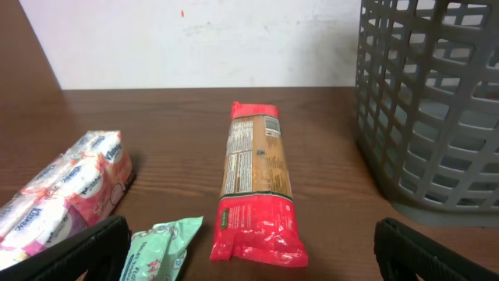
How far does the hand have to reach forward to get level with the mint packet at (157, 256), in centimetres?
7.4

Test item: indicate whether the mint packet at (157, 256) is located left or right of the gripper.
left

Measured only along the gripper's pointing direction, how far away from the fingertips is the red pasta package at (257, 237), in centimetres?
10.8

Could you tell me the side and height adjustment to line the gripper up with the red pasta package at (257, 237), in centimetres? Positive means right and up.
(0.7, -11.9)

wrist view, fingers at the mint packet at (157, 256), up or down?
down

